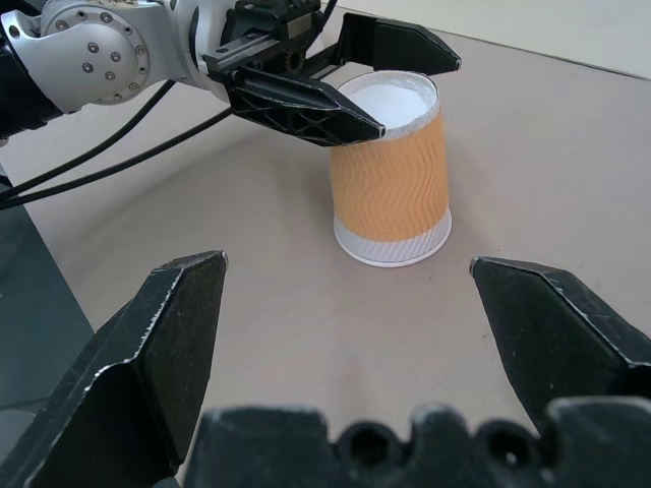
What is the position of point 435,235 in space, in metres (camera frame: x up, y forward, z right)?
(0.002, 0.227, 0.064)

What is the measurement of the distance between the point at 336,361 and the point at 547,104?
24.5 cm

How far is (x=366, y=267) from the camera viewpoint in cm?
23.1

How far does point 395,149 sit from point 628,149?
173mm

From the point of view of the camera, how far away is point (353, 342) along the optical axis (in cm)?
20.2

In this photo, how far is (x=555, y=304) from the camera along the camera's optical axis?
0.230 feet

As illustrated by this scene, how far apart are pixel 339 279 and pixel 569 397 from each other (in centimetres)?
16.4

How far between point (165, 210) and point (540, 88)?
0.978 feet

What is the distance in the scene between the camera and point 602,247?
210 mm

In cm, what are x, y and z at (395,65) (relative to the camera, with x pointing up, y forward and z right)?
(9.6, 22.5, 4.1)

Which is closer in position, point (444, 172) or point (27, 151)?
point (444, 172)

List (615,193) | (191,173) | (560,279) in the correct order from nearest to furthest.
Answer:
(560,279)
(615,193)
(191,173)

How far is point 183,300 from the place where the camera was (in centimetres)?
7.1

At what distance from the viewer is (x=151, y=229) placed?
283 mm

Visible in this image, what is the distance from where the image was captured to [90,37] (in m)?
0.215

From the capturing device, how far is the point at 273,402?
0.188 metres

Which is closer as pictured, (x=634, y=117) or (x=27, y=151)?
(x=634, y=117)

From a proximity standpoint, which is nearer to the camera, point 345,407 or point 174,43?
point 345,407

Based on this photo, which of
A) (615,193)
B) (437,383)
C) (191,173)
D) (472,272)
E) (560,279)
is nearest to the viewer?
(560,279)

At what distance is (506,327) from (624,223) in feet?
0.601

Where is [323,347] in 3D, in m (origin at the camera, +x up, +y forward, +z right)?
(-0.055, 0.202, 0.001)

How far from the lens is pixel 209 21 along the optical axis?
200 mm

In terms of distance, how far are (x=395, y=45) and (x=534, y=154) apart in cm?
12.0
